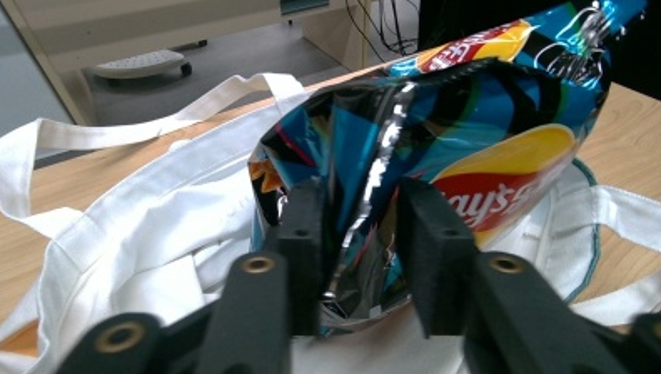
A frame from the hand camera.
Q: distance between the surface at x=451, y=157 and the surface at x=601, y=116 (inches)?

Close to 16.3 in.

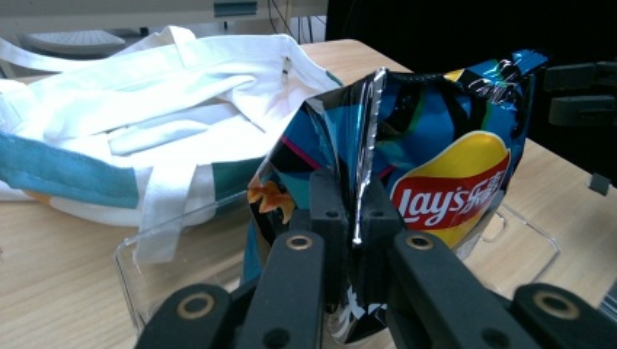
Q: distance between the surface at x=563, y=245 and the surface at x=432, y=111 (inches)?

Close to 13.4 in.

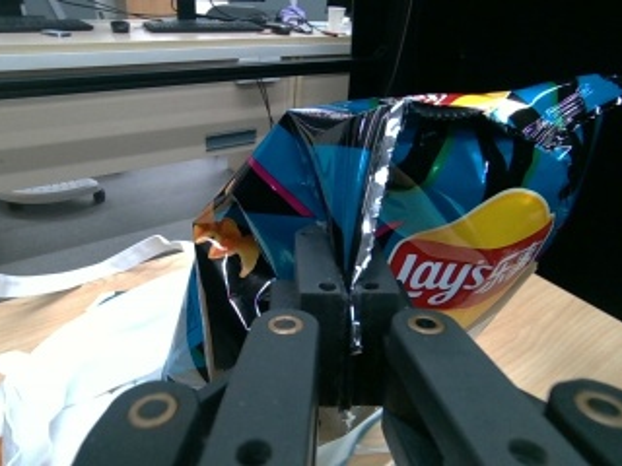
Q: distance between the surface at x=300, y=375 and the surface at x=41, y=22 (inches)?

Close to 68.2 in.

